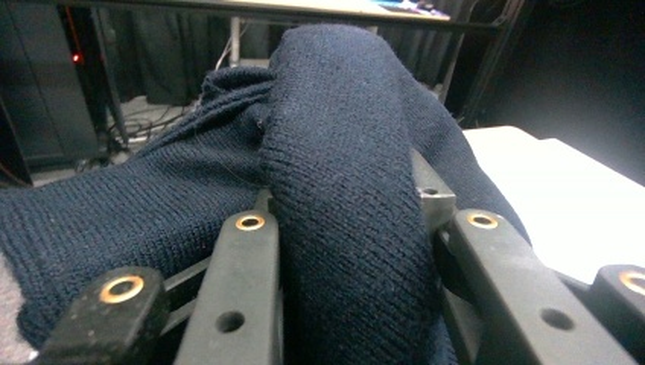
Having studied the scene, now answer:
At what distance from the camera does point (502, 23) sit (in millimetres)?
1468

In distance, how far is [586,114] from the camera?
1305 mm

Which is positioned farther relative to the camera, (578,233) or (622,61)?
(622,61)

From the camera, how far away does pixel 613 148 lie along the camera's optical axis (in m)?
1.222

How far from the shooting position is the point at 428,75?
282.2cm

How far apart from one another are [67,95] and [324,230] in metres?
1.276

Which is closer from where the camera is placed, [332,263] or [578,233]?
[332,263]

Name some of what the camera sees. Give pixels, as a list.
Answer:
- knit (335, 137)

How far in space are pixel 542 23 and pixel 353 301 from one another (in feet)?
5.940

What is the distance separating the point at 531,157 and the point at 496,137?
9.9cm

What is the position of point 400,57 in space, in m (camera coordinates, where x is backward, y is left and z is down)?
(-2.618, -0.620, -1.000)

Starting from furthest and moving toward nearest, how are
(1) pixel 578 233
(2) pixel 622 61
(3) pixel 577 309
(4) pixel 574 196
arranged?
(2) pixel 622 61
(4) pixel 574 196
(1) pixel 578 233
(3) pixel 577 309

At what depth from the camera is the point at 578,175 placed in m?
0.596

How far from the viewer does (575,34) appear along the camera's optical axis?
4.359 feet

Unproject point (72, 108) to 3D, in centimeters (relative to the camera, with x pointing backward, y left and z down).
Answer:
(-105.2, 80.5, -23.8)

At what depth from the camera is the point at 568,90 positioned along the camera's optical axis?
1363 millimetres

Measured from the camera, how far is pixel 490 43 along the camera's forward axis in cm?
153.2
